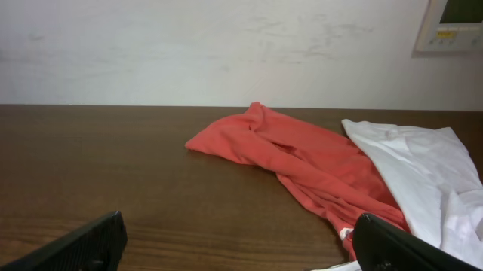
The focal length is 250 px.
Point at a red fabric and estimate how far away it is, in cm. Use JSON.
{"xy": [326, 172], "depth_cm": 38.0}
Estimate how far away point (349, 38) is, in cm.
53.7
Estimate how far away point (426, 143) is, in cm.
43.9
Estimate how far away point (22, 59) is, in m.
0.610
